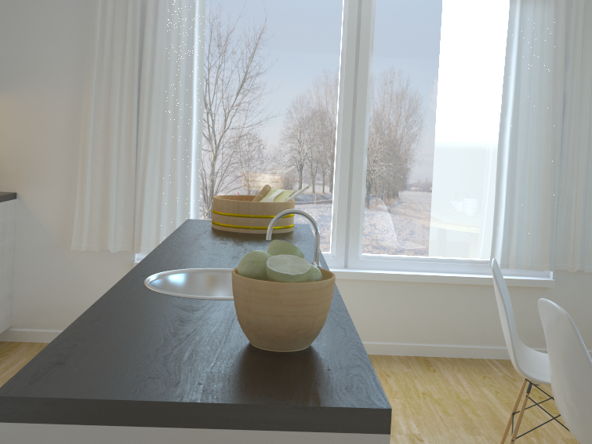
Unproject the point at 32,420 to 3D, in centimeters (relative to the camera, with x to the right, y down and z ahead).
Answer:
(-39, 29, 107)

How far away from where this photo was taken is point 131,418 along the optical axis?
3.52 feet

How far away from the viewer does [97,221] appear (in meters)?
4.37

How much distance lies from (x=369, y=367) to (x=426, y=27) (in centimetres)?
362

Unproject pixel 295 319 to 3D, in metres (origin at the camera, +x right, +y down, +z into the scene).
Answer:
(0.00, 0.18, 1.31)

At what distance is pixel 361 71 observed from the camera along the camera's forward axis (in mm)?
4464

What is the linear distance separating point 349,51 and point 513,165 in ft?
4.27

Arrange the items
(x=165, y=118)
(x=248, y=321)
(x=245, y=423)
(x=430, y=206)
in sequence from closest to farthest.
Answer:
(x=245, y=423)
(x=248, y=321)
(x=165, y=118)
(x=430, y=206)

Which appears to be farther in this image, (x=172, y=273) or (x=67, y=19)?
(x=67, y=19)

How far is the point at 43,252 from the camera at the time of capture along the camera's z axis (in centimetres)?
447

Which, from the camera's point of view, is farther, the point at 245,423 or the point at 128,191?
the point at 128,191

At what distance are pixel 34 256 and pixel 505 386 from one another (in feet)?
9.82

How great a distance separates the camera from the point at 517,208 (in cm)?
443

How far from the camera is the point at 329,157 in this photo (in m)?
4.55

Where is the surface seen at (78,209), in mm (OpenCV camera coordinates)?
(-1363, -78, 4370)

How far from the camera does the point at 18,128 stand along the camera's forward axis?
14.3 ft

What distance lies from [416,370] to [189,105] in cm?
216

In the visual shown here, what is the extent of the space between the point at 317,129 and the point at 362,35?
2.22 feet

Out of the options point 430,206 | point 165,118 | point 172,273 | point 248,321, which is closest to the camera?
point 248,321

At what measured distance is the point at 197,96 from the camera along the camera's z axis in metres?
4.36

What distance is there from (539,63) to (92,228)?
3.02 meters

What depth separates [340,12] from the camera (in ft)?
14.6
